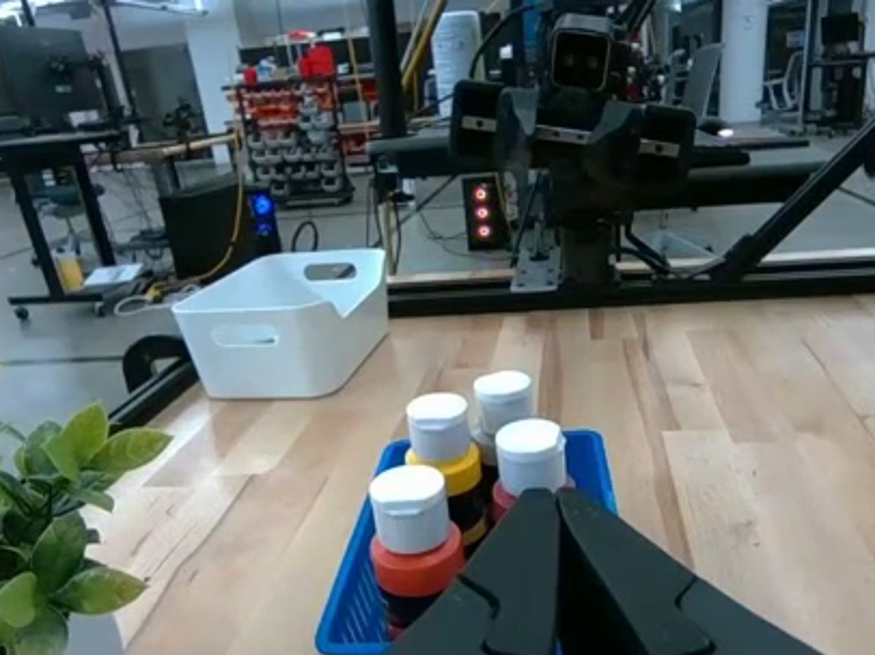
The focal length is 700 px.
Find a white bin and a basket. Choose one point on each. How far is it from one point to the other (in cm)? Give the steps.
White bin: at (281, 330), depth ~ 55.5 cm
Basket: at (352, 638), depth ~ 27.3 cm
Offset across the image ~ 18.5 cm
Depth offset = 55.5 - 27.3 = 28.2 cm
Straight-line distance = sqrt(offset across the image**2 + depth offset**2) = sqrt(18.5**2 + 28.2**2) = 33.7 cm
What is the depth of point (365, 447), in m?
0.496
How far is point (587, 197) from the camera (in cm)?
68.6
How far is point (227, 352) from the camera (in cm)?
57.2
